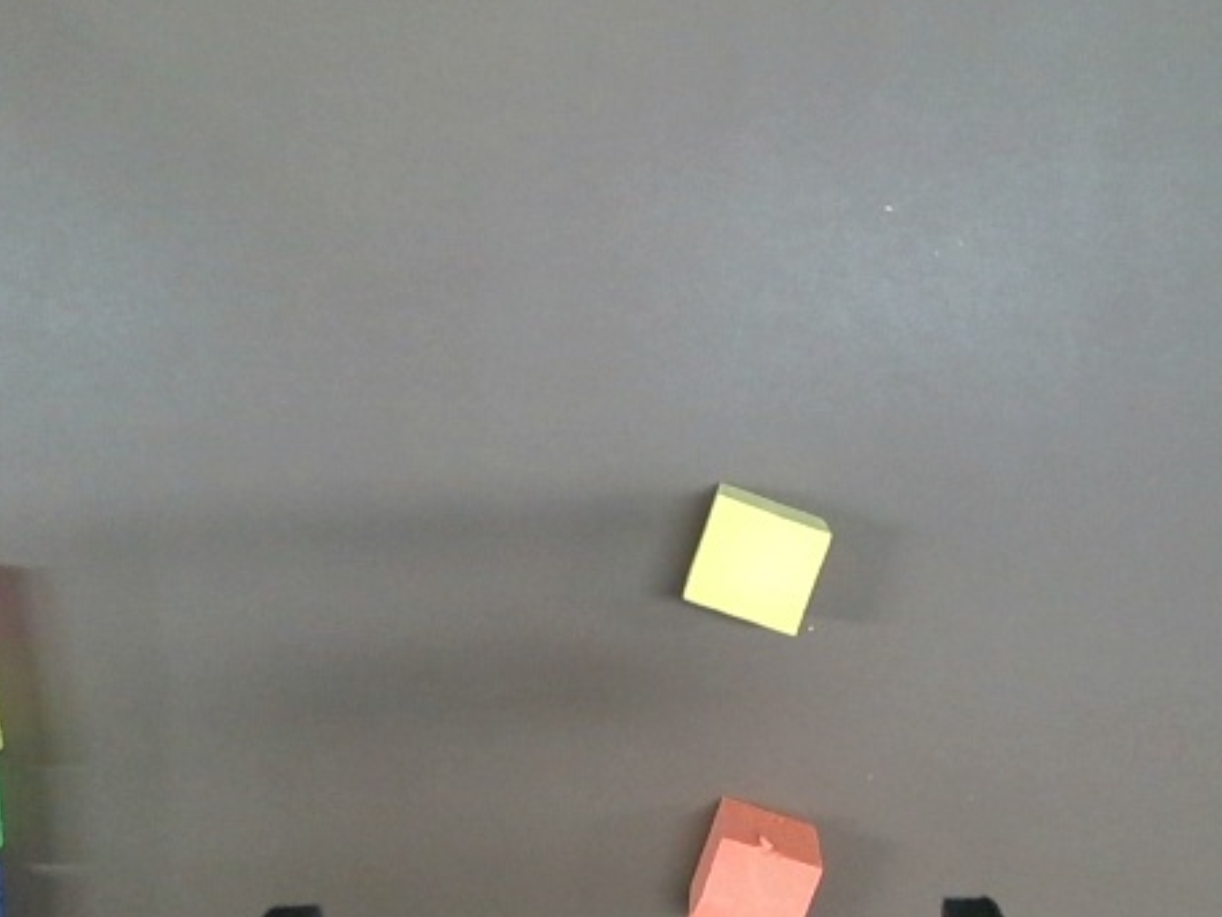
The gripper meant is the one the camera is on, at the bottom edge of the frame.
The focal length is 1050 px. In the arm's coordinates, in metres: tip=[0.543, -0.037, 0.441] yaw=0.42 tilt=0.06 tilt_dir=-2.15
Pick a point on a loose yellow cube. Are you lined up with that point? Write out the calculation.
Loose yellow cube: at (755, 558)
Going straight down, the gripper lands at: (715, 540)
Offset right in the image ≈ 0.021 m
Offset up in the image ≈ -0.009 m
Image right, in the arm's axes = (cos(yaw), sin(yaw)) = (cos(0.42), sin(0.42)) = (0.913, 0.408)
Image up, in the arm's axes = (-sin(yaw), cos(yaw)) = (-0.408, 0.913)
Move = offset right × image right + offset up × image up = 0.021 × (0.913, 0.408) + (-0.009) × (-0.408, 0.913) = (0.023, 0.000) m
Goal = tip + move = (0.543, -0.037) + (0.023, 0.000) = (0.566, -0.037) m
Length of the move = √(0.023² + 0.000²) = 0.023 m
Lined up (within 0.02 m)? 0.023 ≥ 0.02, so no
